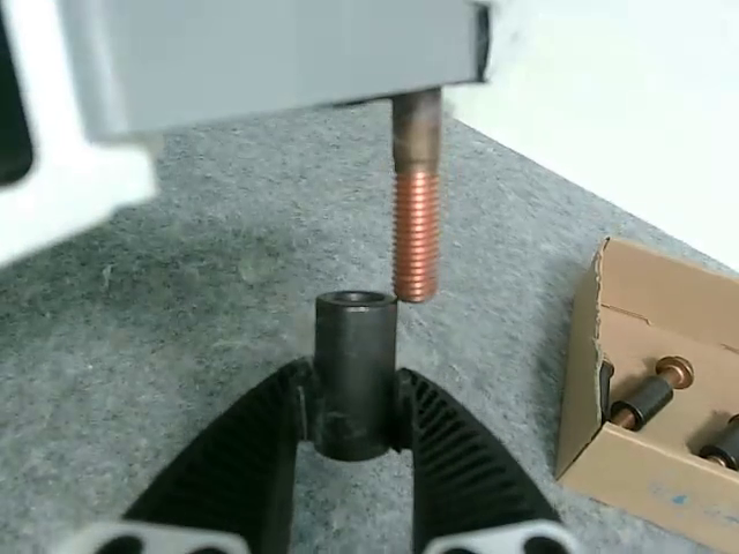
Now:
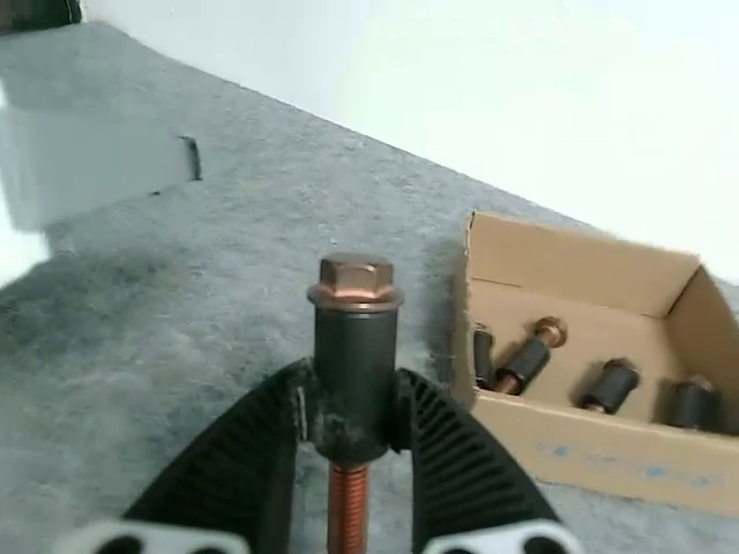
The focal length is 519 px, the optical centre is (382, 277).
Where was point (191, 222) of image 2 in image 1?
[325, 208]
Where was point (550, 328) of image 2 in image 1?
[675, 368]
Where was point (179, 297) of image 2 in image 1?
[312, 278]
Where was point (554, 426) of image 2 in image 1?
[678, 473]
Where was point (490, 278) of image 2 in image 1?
[616, 306]
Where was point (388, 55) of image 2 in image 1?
[533, 64]
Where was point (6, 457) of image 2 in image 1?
[159, 400]
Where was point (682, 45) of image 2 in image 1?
out of view
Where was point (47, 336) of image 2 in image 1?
[199, 296]
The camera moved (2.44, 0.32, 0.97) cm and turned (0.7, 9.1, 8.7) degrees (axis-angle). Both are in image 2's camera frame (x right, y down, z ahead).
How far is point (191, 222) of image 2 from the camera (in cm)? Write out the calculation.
Same point in image 1: (325, 208)
Lens distortion: small
Corrected for the turn = (325, 208) rotated by (-0.7, -9.1, -8.7) degrees = (230, 228)
Parallax in x = 230 − 191 = 39 px
Pixels from centre = 230 − 382 = -152 px
Depth = (focal length × move right − pixels from centre × move ahead) ÷ parallax = (519 × 2.44 − (-152) × 0.97) ÷ 39 = (1266.36 − (-147.44)) ÷ 39 = 1413.8 ÷ 39 = 36.3 cm
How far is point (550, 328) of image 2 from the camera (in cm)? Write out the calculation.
Same point in image 1: (675, 368)
Lens distortion: small
Corrected for the turn = (675, 368) rotated by (-0.7, -9.1, -8.7) degrees = (585, 331)
Parallax in x = 585 − 550 = 35 px
Pixels from centre = 585 − 382 = 203 px
Depth = (focal length × move right − pixels from centre × move ahead) ÷ parallax = (519 × 2.44 − 203 × 0.97) ÷ 35 = (1266.36 − 196.91) ÷ 35 = 1069.45 ÷ 35 = 30.6 cm
